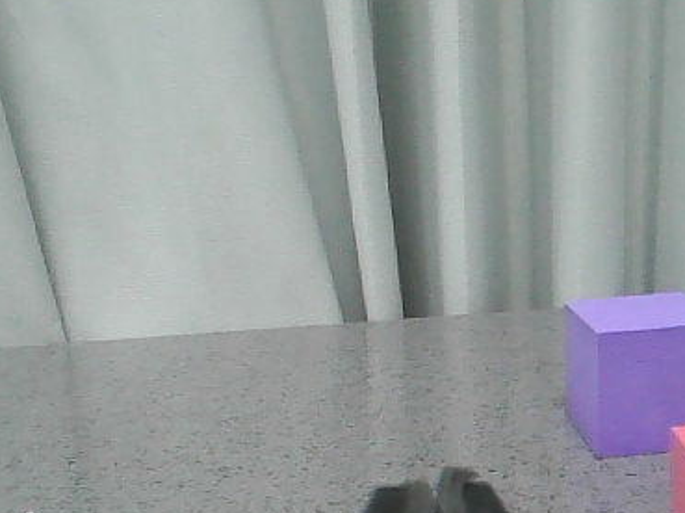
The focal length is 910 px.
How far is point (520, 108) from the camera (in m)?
0.666
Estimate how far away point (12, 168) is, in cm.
63.0
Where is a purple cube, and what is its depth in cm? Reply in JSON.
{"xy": [645, 355], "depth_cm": 40.4}
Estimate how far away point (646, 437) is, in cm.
41.4
